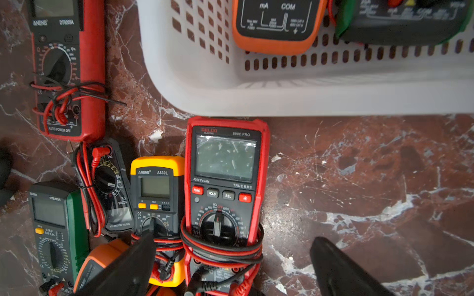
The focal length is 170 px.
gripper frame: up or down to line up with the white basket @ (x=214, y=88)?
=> In the gripper frame, the vertical direction toward the white basket @ (x=214, y=88) is up.
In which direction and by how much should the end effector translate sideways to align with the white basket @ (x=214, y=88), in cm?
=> Best guess: 1.0cm to the left.
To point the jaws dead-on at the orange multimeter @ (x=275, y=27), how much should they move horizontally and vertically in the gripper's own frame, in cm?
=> The sideways and vertical offset from the gripper's axis to the orange multimeter @ (x=275, y=27) is 3.6cm to the right and 11.1cm up.
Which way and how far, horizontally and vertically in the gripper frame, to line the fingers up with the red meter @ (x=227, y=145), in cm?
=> In the end effector's frame, pointing the fingers straight at the red meter @ (x=227, y=145) calls for a shift of 0.5cm to the left and 2.1cm up.
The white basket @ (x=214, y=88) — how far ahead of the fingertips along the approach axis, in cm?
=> 3.7cm ahead.
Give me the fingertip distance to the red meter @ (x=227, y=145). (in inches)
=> The fingertips are 3.2in from the red meter @ (x=227, y=145).
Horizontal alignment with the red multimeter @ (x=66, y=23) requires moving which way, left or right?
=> I'd say left.
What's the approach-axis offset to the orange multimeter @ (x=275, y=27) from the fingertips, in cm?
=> That'd be 10.8cm.
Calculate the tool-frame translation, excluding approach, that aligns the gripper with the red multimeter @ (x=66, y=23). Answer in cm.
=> The alignment correction needed for the red multimeter @ (x=66, y=23) in the gripper frame is 19.0cm to the left and 12.3cm up.
